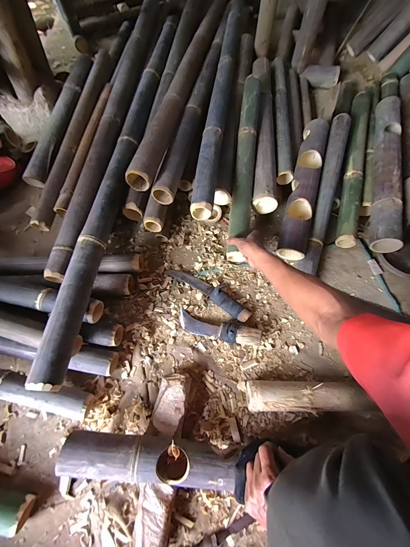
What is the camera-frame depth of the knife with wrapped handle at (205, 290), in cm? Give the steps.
Edge pixels: (170, 269), (247, 320)
Actual span parallel to the image plane ≈ 27.9 cm
Span in the image = √((247 − 170)² + (320 − 269)²) = 92 px
Focal length ≈ 240 px
Depth = focal length × actual span ÷ span in the image = 240 × 27.9 ÷ 92 = 72.8 cm
